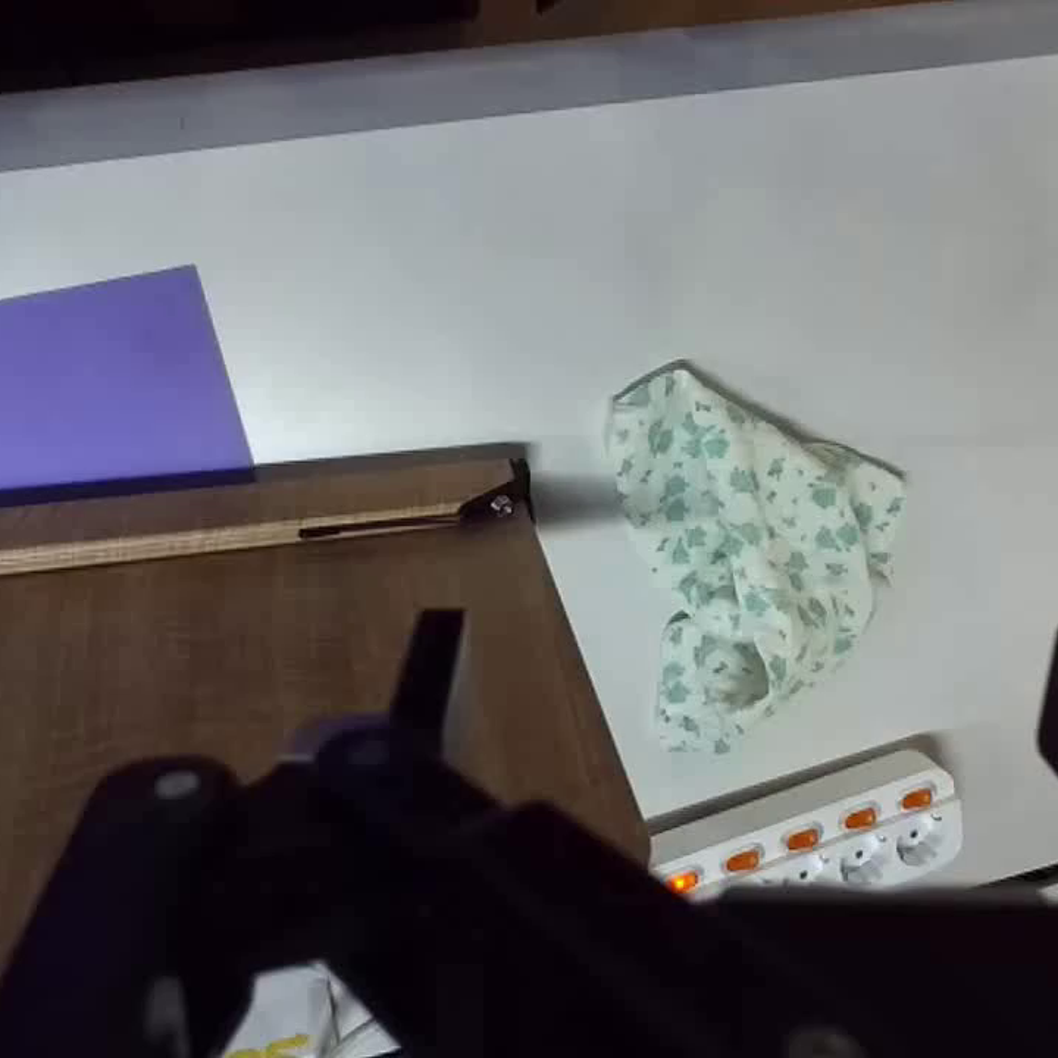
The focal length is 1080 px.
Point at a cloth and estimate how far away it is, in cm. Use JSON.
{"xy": [760, 509], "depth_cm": 61.5}
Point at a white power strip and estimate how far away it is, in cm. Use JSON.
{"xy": [864, 828], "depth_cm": 72.2}
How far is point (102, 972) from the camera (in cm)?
8.3
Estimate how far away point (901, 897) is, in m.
0.10
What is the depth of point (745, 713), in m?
0.65
